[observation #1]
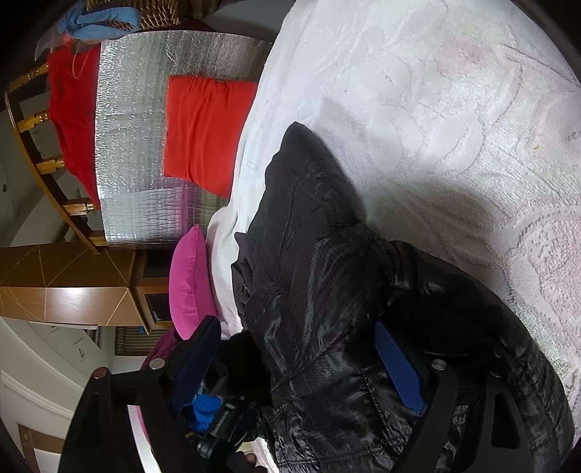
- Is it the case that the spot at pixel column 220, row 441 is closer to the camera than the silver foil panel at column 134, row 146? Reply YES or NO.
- YES
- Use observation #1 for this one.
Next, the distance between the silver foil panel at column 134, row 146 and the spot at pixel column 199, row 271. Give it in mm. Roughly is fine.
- 600 mm
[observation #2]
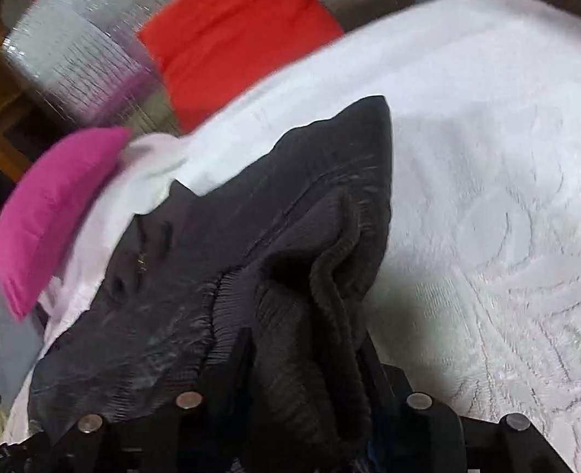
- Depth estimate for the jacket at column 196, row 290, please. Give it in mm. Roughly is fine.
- 252 mm
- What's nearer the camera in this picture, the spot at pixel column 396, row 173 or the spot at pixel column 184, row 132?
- the spot at pixel column 396, row 173
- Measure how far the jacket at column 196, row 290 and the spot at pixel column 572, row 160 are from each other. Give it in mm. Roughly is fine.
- 289 mm
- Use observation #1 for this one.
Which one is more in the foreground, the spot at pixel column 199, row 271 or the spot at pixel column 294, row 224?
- the spot at pixel column 294, row 224
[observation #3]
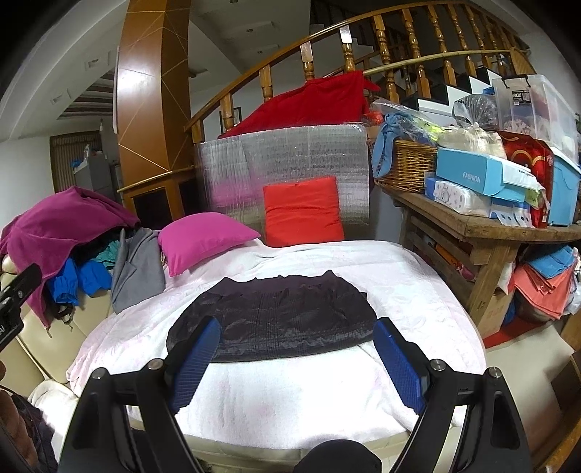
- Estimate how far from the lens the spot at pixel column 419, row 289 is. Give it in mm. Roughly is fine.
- 659 mm
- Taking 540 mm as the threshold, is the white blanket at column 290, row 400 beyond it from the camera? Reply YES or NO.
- NO
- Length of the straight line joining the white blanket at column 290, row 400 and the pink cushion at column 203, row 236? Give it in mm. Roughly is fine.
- 685 mm
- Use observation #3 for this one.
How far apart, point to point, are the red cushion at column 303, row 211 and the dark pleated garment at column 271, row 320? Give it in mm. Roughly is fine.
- 761 mm
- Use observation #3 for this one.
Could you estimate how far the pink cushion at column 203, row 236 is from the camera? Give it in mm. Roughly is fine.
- 842 mm
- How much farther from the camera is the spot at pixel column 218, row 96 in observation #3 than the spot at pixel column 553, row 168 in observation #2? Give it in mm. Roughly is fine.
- 888 mm
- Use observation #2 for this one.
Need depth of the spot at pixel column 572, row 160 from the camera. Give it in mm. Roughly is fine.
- 157 mm
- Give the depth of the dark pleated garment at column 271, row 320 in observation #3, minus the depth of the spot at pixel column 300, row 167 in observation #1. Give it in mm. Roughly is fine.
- 342 mm
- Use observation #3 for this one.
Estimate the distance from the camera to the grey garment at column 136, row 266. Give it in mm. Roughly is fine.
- 826 mm
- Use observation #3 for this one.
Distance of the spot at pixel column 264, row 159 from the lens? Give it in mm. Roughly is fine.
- 1190 mm
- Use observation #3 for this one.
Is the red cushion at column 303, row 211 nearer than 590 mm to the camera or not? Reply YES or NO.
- NO
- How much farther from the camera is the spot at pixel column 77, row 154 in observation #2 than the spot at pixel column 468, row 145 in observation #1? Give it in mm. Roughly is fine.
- 409 mm
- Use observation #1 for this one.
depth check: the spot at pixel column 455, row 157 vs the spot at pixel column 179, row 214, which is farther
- the spot at pixel column 179, row 214
